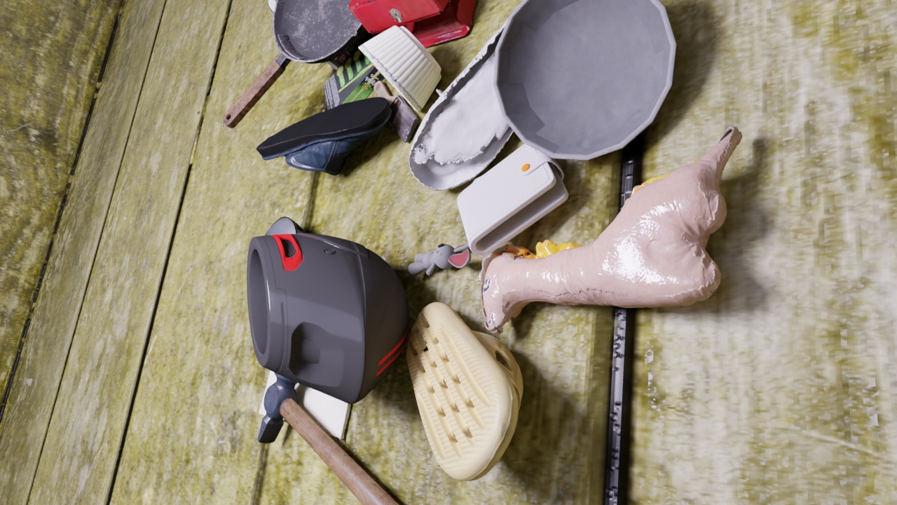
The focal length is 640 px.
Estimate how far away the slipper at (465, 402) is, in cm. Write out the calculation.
Edges: (433, 302), (478, 478)
Actual size parallel to the image plane ≈ 18.0 cm
Size in the image = sqrt((478 - 433)^2 + (478 - 302)^2) = 182 px
Depth = focal length * actual size / size in the image = 640 * 18.0 / 182 = 63.3 cm
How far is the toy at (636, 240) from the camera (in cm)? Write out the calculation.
Edges: (486, 327), (739, 131)
Actual size parallel to the image plane ≈ 29.5 cm
Size in the image = sqrt((739 - 486)^2 + (327 - 131)^2) = 320 px
Depth = focal length * actual size / size in the image = 640 * 29.5 / 320 = 59.0 cm
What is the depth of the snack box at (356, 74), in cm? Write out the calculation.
Edges: (367, 58), (326, 109)
Actual size parallel to the image plane ≈ 10.3 cm
Size in the image = sqrt((367 - 326)^2 + (109 - 58)^2) = 65 px
Depth = focal length * actual size / size in the image = 640 * 10.3 / 65 = 101.4 cm
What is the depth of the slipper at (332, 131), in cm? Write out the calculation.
Edges: (264, 159), (389, 103)
Actual size parallel to the image plane ≈ 20.9 cm
Size in the image = sqrt((389 - 264)^2 + (159 - 103)^2) = 137 px
Depth = focal length * actual size / size in the image = 640 * 20.9 / 137 = 97.6 cm
